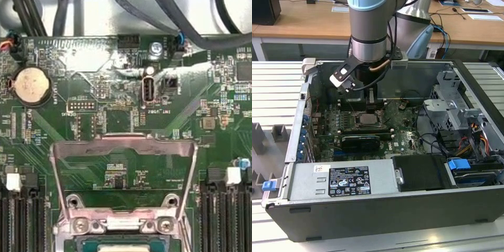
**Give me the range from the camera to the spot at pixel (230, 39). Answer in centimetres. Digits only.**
19.8

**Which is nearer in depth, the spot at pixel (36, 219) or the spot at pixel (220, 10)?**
spot at pixel (36, 219)

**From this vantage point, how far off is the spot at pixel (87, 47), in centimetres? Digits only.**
20.5

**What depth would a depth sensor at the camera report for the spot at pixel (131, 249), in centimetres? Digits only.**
18.2

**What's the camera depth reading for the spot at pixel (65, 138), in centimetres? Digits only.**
19.6

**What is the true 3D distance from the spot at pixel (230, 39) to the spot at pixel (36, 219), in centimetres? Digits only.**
14.6

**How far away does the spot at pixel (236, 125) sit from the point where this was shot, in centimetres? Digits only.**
20.1

